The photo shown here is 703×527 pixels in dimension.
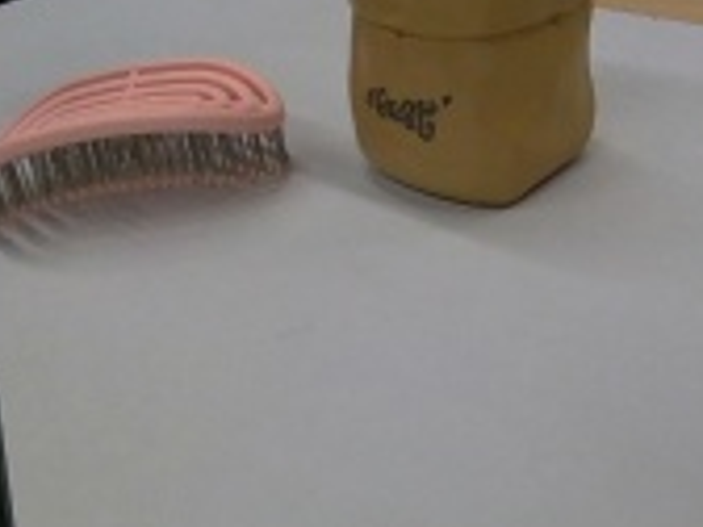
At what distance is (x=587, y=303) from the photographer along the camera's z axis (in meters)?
0.256

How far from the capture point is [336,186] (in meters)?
0.337

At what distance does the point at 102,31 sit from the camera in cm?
54.0

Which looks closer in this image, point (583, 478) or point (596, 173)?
point (583, 478)

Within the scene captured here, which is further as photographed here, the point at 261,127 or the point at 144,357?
the point at 261,127

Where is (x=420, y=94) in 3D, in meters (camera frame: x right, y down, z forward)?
(0.022, -0.053, 0.292)

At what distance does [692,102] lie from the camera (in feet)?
1.143

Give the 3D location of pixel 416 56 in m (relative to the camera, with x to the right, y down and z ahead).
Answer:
(0.020, -0.063, 0.286)

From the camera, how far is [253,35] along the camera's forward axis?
0.493 m

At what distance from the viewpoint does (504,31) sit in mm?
274

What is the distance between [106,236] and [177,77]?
7.0 centimetres

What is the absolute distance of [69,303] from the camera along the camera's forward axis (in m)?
0.301

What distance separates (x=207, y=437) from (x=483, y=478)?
74 millimetres

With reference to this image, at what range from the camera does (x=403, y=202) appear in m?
0.319

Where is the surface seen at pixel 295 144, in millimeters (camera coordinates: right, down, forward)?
(-23, -47, 374)

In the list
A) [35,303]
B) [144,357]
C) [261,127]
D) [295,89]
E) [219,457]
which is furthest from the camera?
[295,89]

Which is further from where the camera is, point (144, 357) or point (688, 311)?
point (144, 357)

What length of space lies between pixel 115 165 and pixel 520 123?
163 mm

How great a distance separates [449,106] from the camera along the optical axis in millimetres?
289

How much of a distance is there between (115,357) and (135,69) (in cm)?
14.3

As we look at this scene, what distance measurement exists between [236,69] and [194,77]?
0.64 inches

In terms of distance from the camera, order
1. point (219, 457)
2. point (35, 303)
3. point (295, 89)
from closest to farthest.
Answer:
point (219, 457), point (35, 303), point (295, 89)

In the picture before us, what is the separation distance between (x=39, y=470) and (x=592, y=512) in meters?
0.140
